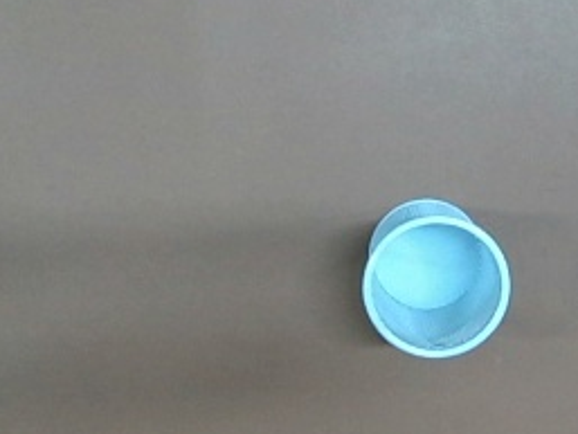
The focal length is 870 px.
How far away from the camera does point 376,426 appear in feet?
2.105

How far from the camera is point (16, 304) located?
0.655 metres

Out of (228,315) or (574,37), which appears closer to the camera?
(574,37)

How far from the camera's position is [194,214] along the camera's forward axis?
634 mm

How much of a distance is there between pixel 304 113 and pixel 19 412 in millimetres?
308

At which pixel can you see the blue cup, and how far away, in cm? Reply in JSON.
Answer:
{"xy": [435, 279], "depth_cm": 61.6}

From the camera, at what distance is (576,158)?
60.3cm

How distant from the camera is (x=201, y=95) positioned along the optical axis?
0.623 meters

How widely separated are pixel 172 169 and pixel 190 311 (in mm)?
103

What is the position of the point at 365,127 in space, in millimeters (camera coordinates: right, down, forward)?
(55, -63, 614)

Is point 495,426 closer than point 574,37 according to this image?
No

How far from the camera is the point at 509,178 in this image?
1.998ft

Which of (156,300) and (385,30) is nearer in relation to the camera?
(385,30)

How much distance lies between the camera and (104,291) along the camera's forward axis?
647 millimetres

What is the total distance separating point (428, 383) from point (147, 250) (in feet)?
0.743

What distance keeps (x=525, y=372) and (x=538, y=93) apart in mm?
203

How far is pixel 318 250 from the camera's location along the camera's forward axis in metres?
0.629

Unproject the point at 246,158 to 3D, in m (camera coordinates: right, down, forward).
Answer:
(-0.029, -0.041, 0.625)
